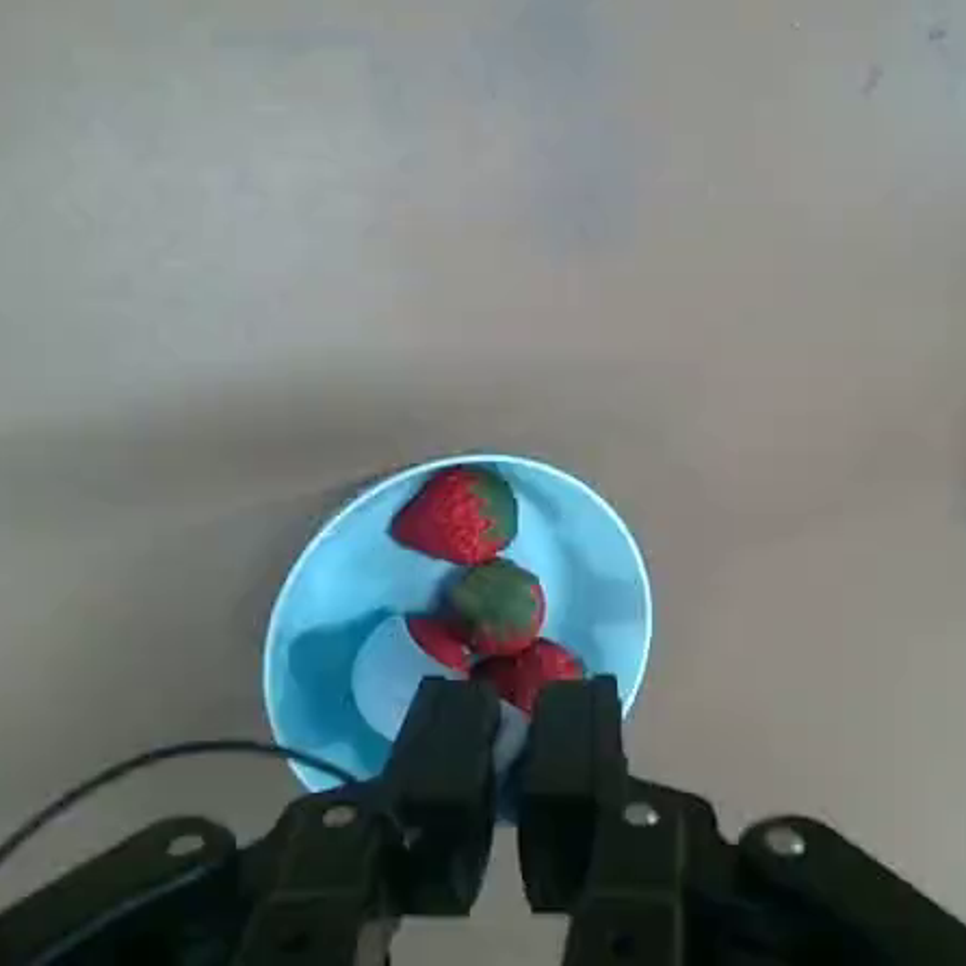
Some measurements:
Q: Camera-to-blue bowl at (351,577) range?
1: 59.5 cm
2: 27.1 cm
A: 2
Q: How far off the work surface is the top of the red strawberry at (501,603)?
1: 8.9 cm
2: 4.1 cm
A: 2
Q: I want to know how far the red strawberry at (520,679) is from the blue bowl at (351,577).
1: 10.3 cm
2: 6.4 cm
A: 2
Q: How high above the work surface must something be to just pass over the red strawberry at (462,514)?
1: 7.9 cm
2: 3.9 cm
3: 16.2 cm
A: 2
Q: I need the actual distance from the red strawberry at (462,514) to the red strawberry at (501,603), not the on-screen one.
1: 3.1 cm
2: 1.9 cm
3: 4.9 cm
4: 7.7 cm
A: 1
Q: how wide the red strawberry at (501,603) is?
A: 2.6 cm
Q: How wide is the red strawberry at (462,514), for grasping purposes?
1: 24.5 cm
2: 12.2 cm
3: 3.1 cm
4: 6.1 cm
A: 3
